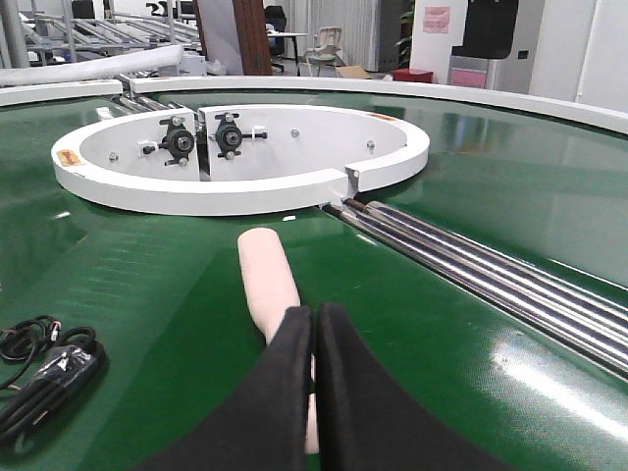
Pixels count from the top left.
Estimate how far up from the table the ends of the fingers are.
17.1 centimetres

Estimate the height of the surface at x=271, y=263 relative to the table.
5.7 centimetres

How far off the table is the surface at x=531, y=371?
0.0 centimetres

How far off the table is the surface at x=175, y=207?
1.6 centimetres

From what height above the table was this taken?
24.7 centimetres

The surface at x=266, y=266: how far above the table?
5.7 centimetres

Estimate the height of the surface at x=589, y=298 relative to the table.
0.0 centimetres

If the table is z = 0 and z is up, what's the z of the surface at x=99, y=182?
3.6 centimetres

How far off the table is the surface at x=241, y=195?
3.3 centimetres

